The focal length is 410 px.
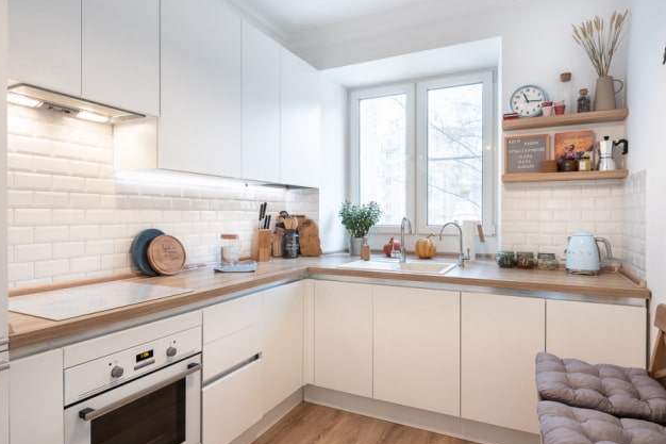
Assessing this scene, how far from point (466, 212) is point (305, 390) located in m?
1.76

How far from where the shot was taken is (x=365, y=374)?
241cm

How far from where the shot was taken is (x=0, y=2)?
107 centimetres

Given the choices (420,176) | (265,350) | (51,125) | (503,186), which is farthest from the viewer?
(420,176)

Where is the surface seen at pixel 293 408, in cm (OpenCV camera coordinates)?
(-25, 119, 257)

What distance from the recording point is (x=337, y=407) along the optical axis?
8.45 ft

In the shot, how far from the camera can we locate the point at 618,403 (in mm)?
1295

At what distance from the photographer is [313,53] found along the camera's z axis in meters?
3.30

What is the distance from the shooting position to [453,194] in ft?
10.5

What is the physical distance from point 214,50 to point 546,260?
7.28 feet

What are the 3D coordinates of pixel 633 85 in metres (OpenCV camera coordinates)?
(1.57, -0.71, 2.11)

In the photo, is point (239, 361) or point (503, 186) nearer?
point (239, 361)

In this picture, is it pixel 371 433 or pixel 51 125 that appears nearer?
pixel 51 125

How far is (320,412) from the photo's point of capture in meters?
2.52

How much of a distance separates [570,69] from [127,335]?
2.75 m

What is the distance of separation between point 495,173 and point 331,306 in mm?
1594

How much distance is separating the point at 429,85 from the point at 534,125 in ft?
3.48

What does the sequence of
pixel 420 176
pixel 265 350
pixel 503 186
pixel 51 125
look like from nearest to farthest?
pixel 51 125 < pixel 265 350 < pixel 503 186 < pixel 420 176

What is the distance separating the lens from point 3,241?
3.55 feet

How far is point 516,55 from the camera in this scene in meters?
2.61

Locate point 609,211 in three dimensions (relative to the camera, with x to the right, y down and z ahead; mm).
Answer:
(1622, -62, 2363)

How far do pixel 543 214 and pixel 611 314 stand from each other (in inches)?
33.6
